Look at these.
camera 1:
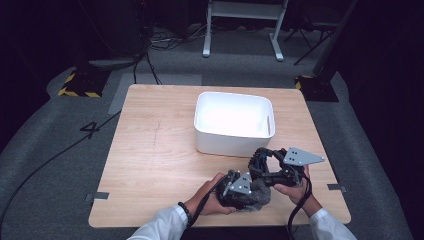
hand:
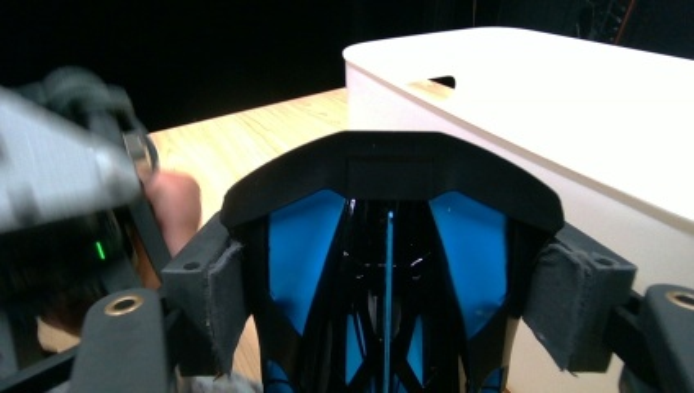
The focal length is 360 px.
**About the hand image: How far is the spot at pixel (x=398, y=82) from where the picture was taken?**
Close to 194 millimeters.

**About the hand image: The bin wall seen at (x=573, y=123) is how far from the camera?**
About 292 millimeters.

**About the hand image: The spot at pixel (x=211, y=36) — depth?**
1102 millimeters from the camera.

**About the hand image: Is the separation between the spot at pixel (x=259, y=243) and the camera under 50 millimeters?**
Nope

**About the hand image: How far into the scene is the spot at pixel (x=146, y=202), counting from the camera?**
Around 133 millimeters.

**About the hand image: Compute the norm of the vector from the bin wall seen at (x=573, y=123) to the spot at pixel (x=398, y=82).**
About 187 millimeters.

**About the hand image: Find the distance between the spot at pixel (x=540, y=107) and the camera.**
Its depth is about 308 millimeters.

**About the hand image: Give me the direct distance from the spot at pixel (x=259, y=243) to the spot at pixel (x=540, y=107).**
The distance is about 311 millimeters.

